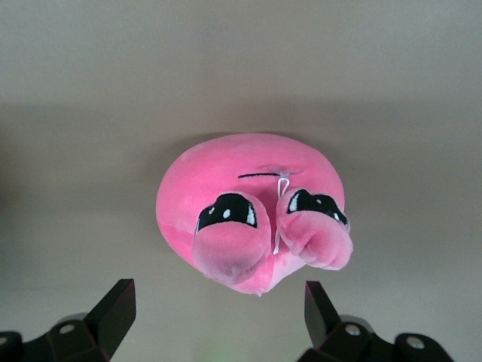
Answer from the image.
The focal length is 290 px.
toy (x, y) ... (226,181)
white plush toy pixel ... not in this picture
